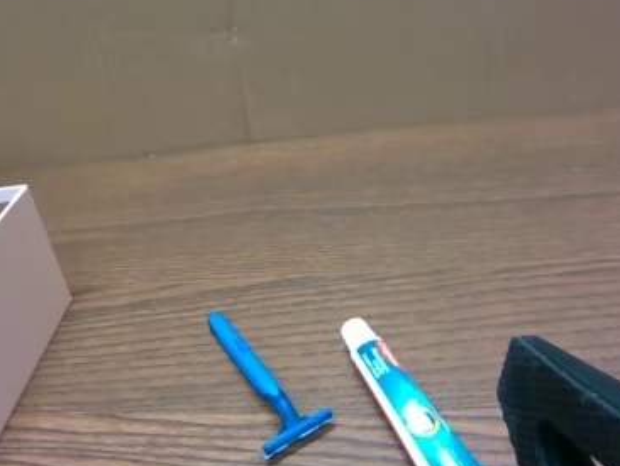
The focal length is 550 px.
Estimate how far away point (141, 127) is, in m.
0.654
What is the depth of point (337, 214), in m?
0.478
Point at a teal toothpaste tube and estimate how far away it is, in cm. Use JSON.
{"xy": [434, 448], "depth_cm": 25.0}
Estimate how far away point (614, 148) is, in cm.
49.5
